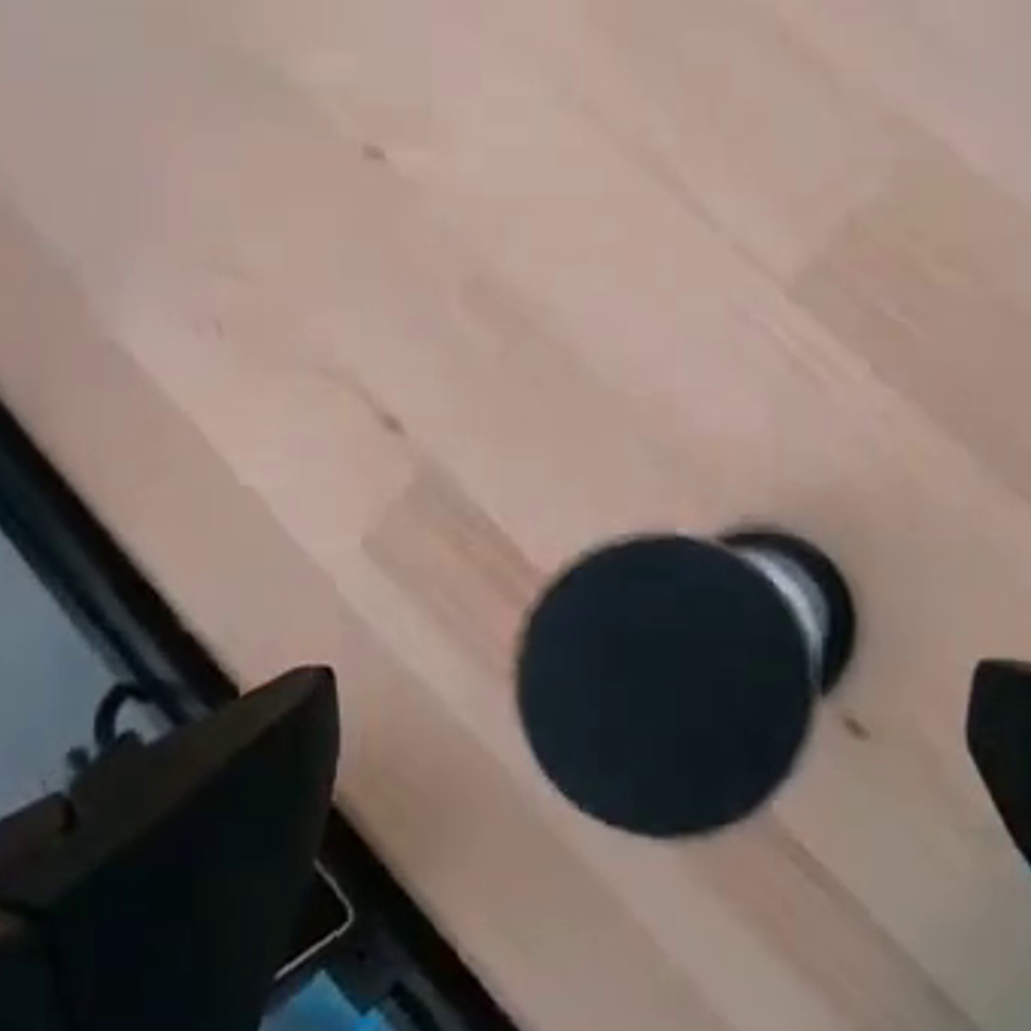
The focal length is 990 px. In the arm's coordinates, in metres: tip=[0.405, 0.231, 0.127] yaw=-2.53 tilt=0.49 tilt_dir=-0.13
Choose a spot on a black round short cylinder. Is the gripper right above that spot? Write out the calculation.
Black round short cylinder: pixel (677, 662)
Spot straight below the gripper: (742, 664)
Gap right in the image ≈ -0.009 m
Gap up in the image ≈ 0.000 m
Image right, in the arm's axes = (cos(yaw), sin(yaw)) = (cos(-2.53), sin(-2.53)) = (-0.819, -0.574)
Image up, in the arm's axes = (-sin(yaw), cos(yaw)) = (0.574, -0.819)
Move = gap right * image right + gap up * image up = -0.009 * (-0.819, -0.574) + 0.000 * (0.574, -0.819) = (0.007, 0.005) m
Target = tip + move = (0.405, 0.231) + (0.007, 0.005) = (0.412, 0.236) m
Length of the move = sqrt(0.007^2 + 0.005^2) = 0.009 m
Lined up (within 0.02 m)? 0.009 < 0.02, so yes
